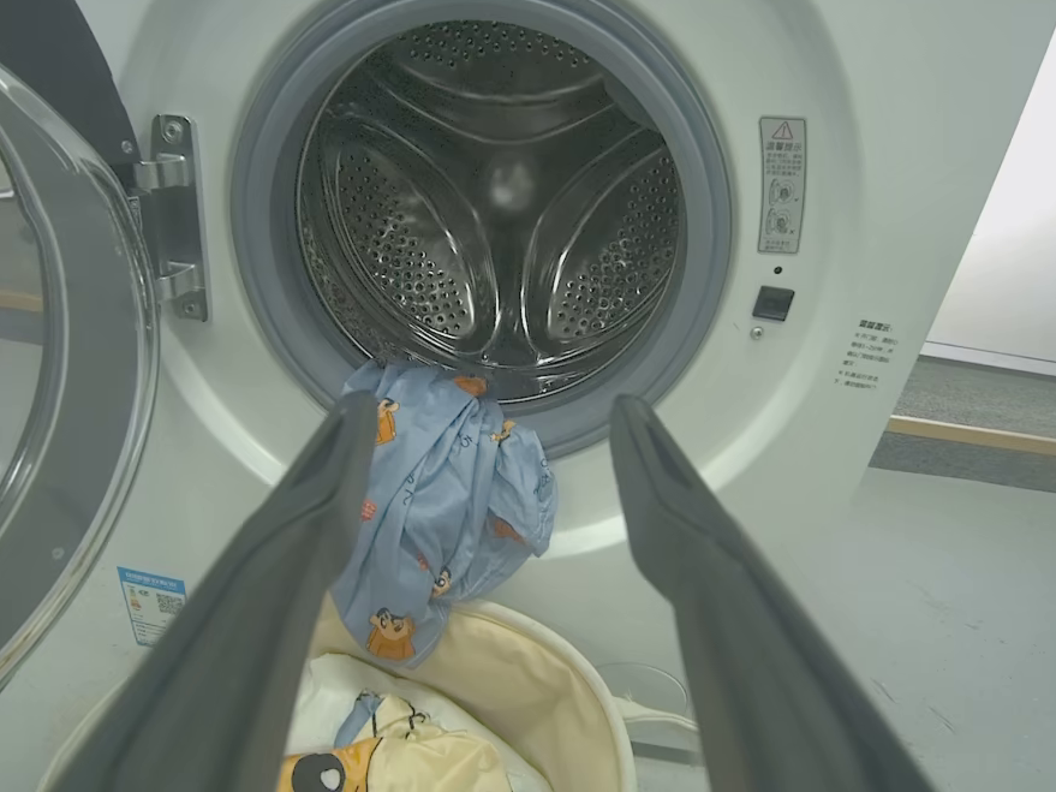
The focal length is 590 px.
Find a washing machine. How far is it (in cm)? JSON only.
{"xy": [290, 174], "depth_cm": 40.0}
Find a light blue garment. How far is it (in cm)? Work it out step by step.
Position in the image: (460, 501)
Edges: (438, 638), (455, 382)
Size in the image = √((455 − 438)² + (638 − 382)²) = 257 px
Actual size ≈ 19.1 cm
Distance from the camera = focal length × actual size ÷ size in the image = 590 × 19.1 ÷ 257 = 43.8 cm
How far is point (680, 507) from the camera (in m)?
0.080
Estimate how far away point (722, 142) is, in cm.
35.0
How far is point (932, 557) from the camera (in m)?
0.914
